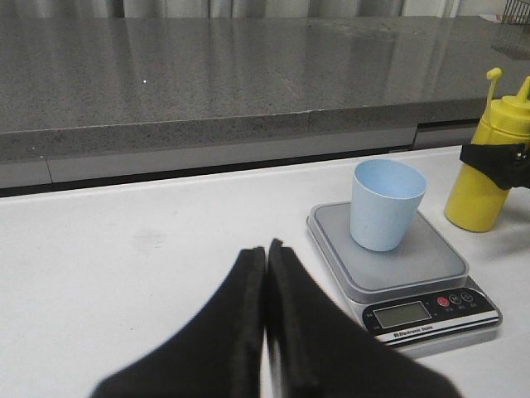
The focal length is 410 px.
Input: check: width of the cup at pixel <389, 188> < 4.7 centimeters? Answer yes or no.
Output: no
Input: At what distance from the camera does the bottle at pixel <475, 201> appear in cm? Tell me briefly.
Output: 51.8 centimeters.
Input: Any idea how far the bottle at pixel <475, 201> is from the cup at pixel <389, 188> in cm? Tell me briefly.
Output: 14.3 centimeters or so.
